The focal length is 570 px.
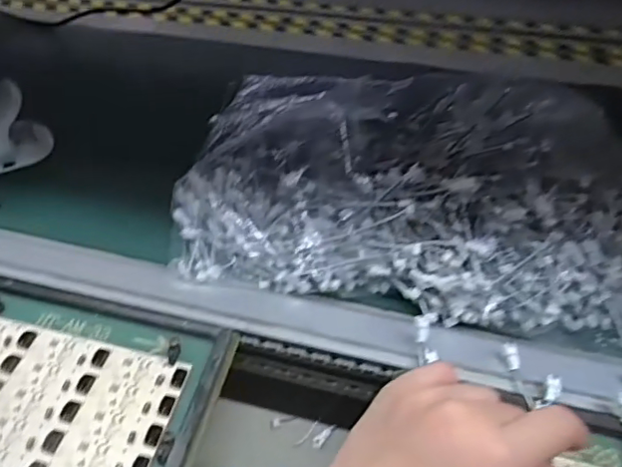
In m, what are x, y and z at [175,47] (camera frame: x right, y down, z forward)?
(-0.196, -0.265, 0.805)

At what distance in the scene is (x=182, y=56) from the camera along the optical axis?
79.3cm

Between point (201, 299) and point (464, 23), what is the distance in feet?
1.57

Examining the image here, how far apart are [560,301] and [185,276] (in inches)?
11.34

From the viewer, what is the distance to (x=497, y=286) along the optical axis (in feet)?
1.48

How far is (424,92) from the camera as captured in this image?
57.7 cm

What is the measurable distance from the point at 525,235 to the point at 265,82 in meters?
0.34

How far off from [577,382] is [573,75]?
1.020ft

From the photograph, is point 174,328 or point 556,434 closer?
point 556,434

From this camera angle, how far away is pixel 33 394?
38.9cm

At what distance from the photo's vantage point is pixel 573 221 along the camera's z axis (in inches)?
18.27

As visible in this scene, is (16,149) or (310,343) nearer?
(310,343)

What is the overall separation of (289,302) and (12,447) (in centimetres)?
23.5

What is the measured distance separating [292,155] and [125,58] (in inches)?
15.21

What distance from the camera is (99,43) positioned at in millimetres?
804

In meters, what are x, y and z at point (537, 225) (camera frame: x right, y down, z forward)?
(0.169, -0.005, 0.461)

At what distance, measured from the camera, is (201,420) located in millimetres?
386

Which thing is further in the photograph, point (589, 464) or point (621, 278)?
point (621, 278)

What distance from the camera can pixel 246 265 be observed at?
1.609ft

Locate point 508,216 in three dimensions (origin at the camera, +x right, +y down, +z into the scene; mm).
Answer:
(153, -13, 476)

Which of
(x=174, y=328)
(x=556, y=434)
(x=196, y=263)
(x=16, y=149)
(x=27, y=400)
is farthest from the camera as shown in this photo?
(x=16, y=149)

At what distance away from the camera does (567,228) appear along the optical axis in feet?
1.51

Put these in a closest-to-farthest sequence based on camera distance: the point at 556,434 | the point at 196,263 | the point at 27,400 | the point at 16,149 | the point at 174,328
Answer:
1. the point at 556,434
2. the point at 27,400
3. the point at 174,328
4. the point at 196,263
5. the point at 16,149
